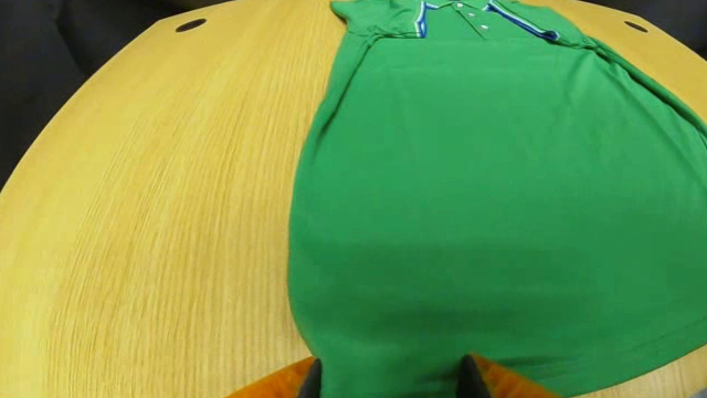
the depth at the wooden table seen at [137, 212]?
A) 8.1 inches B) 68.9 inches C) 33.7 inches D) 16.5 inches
A) 8.1 inches
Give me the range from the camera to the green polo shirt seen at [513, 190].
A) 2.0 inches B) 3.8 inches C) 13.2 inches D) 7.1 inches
D) 7.1 inches
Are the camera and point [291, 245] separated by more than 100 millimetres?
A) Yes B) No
A) Yes
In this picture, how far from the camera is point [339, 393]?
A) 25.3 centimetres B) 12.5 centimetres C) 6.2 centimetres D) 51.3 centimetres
B) 12.5 centimetres
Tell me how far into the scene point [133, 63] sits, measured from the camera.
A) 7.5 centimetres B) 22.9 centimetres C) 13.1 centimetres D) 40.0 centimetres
D) 40.0 centimetres
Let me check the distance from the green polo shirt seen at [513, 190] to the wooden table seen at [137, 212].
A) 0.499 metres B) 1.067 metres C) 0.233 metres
C) 0.233 metres
